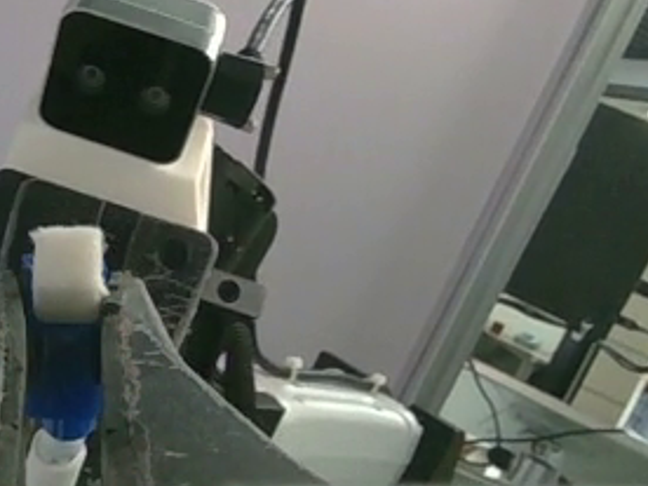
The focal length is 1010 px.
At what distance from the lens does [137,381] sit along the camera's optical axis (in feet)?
0.332

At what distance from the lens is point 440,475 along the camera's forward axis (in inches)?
23.47

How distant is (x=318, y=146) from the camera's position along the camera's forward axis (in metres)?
0.813

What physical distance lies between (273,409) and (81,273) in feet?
0.987

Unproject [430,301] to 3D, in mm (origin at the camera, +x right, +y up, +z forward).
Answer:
(82, -47, 881)

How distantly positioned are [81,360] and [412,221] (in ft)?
2.484

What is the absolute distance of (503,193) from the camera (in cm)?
86.4

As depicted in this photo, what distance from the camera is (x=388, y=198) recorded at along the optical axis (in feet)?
2.773

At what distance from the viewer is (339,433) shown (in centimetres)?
50.3

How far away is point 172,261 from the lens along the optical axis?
0.246m

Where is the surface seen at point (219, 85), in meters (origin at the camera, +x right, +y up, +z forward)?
(-0.027, 0.041, 0.263)

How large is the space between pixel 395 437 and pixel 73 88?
0.349 m

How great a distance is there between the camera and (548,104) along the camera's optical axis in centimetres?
85.7

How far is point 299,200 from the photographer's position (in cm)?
81.7

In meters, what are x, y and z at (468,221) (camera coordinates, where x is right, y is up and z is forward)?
(0.112, 0.019, 0.876)

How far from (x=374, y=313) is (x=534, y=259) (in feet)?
0.648

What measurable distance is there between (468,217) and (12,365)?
78.3 cm

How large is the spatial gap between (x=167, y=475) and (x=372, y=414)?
46.0 cm
